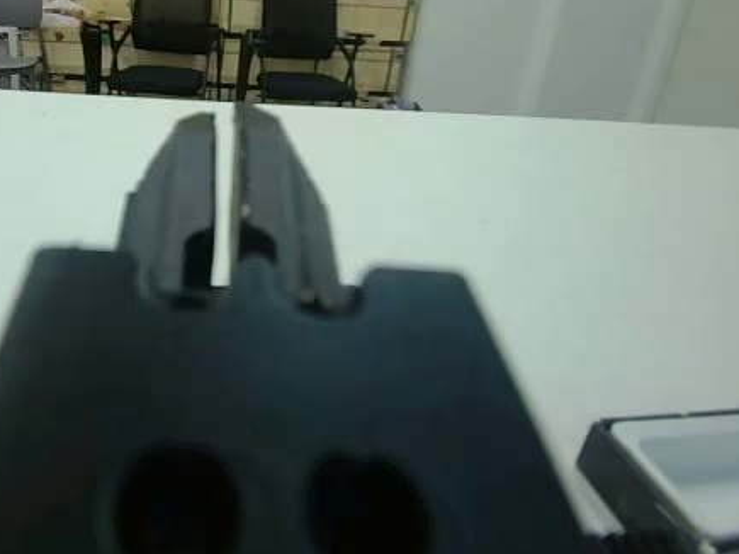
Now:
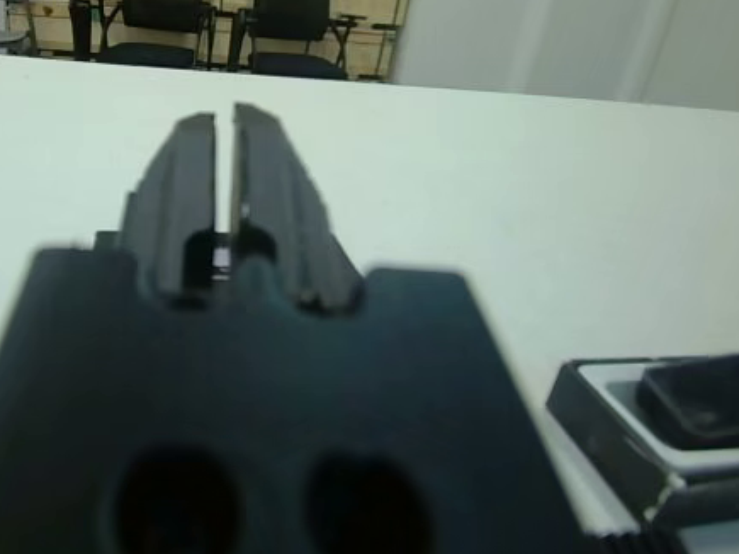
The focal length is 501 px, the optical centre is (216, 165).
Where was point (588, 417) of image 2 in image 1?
[620, 480]
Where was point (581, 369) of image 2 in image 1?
[614, 428]
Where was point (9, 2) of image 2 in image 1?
[21, 28]
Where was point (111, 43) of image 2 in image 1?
[121, 66]
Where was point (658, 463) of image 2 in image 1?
[689, 530]
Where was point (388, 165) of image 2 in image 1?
[403, 198]
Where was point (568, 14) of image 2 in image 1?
[577, 28]
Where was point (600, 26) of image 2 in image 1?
[611, 39]
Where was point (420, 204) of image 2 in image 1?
[437, 241]
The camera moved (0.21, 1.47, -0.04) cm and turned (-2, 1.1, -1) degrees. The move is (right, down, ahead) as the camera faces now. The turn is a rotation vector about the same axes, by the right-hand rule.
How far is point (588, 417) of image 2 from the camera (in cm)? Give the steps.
Match in image 1: (620, 480)
Lens distortion: too large to triangulate
Estimated depth ≈ 16.3 cm
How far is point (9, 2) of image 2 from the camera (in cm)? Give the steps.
Match in image 1: (21, 28)
Lens distortion: small
Corrected for the turn = (21, 28) rotated by (2, -1.1, 1) degrees = (10, 4)
Disparity in y = 4 - 2 = 2 px, too small to triangulate
Estimated depth ≈ 251.5 cm
